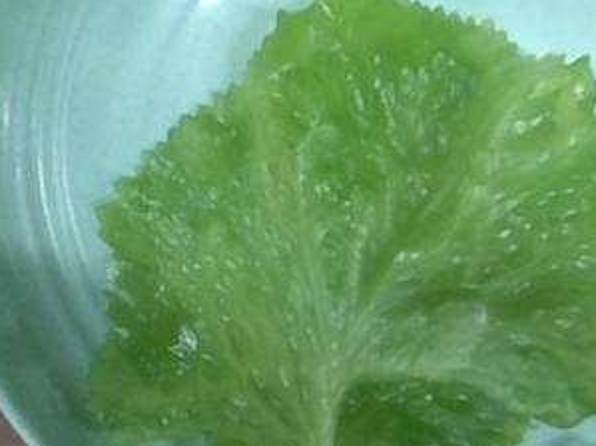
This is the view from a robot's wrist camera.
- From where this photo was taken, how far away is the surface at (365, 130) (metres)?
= 0.149
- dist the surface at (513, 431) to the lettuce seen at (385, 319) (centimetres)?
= 3.6
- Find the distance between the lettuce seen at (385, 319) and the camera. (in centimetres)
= 15.2
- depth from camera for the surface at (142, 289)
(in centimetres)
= 16.8
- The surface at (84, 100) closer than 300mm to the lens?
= yes
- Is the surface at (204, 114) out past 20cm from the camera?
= no
